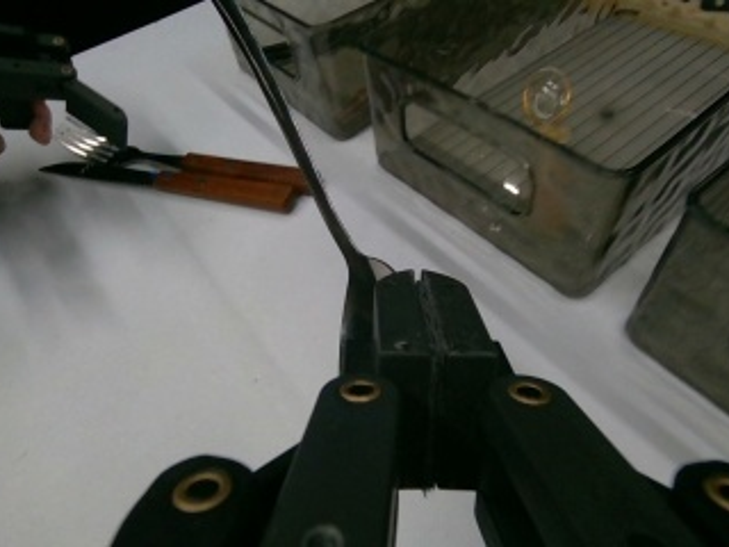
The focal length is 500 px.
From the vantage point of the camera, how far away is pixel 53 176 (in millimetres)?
352

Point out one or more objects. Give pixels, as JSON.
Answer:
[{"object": "spoon", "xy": [292, 142]}]

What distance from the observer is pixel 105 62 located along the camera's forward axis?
45.3 centimetres

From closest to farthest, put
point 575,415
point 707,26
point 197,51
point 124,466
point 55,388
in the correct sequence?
1. point 575,415
2. point 124,466
3. point 55,388
4. point 707,26
5. point 197,51

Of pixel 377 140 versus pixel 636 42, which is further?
pixel 636 42

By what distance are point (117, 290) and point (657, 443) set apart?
0.269 metres

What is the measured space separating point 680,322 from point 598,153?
13.7cm

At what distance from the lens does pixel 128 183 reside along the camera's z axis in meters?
0.326

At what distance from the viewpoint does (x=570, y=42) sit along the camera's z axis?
14.35 inches

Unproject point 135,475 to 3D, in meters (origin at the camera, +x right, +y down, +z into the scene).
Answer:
(-0.096, 0.084, 0.206)

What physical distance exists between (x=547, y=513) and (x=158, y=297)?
0.825 feet

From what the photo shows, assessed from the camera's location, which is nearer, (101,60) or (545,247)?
(545,247)

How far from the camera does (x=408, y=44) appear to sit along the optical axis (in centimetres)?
29.6

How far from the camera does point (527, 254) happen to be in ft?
0.764

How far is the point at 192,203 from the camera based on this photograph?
31.1 cm

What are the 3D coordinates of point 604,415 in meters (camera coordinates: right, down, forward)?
(0.094, 0.056, 0.193)

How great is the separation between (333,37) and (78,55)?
1.089 ft

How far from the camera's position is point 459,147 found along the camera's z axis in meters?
0.230
